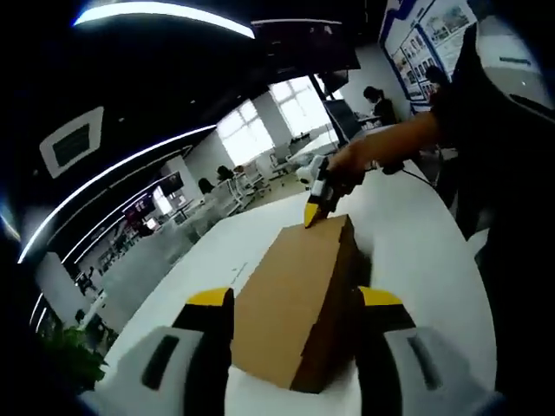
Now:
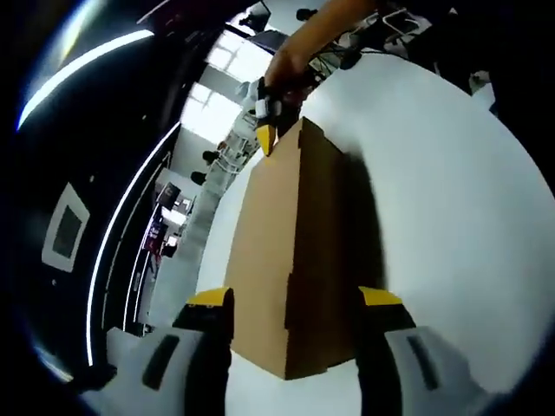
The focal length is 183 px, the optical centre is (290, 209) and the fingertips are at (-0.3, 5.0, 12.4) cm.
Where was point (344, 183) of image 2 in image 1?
[354, 273]
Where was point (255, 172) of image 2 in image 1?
[285, 233]
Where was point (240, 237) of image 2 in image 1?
[259, 278]
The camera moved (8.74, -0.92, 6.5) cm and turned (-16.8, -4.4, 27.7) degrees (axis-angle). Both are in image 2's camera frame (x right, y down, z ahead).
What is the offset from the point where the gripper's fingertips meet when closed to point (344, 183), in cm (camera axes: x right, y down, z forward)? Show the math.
Same point in image 1: (354, 273)
Lens distortion: too large to triangulate
Depth by eye ≈ 24.6 cm
Right of the camera ≈ 7.6 cm
Down from the camera ≈ -3.7 cm
From the fingertips = (right, down, depth) - fingertips = (7.6, -3.7, 24.6) - (-0.3, 5.0, 12.4) = (7.9, -8.7, 12.2) cm
Is that point where the fingertips would close? no
